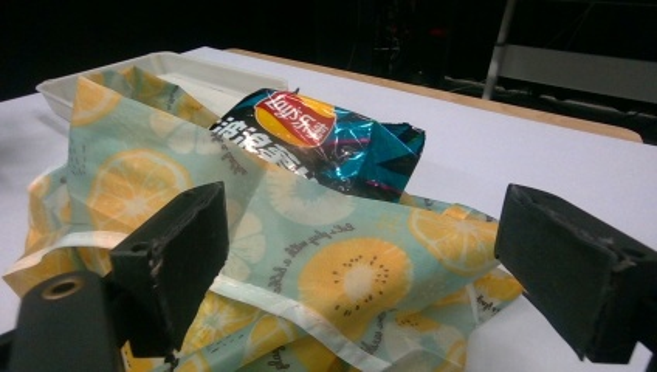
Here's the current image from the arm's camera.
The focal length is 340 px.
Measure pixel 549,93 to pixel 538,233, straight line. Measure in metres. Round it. My estimate is 2.21 m.
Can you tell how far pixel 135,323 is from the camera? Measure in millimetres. That's 65 mm.
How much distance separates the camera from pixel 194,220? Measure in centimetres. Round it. The depth is 7 cm.
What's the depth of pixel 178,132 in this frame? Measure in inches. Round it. Estimated at 6 in.
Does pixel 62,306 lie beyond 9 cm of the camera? no
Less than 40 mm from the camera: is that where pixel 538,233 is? no
